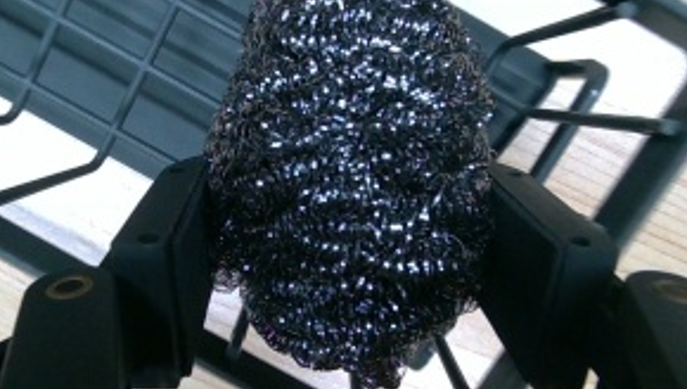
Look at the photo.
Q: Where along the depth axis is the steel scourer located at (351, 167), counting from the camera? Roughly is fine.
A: ~0.07 metres
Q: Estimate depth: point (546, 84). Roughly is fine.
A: ~0.15 metres
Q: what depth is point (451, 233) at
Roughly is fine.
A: ~0.07 metres
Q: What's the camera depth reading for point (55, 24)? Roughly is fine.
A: ~0.15 metres
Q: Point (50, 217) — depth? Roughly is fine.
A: ~0.19 metres
